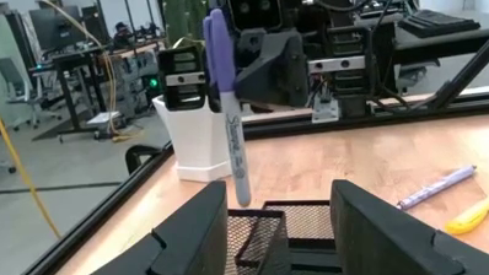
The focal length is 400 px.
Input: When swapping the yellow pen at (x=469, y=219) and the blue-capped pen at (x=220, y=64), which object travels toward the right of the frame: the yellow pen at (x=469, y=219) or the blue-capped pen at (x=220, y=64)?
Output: the blue-capped pen
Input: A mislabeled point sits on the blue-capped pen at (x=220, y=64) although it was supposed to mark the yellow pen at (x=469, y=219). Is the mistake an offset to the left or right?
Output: left
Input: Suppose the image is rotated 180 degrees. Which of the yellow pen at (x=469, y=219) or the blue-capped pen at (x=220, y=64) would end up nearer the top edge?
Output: the yellow pen
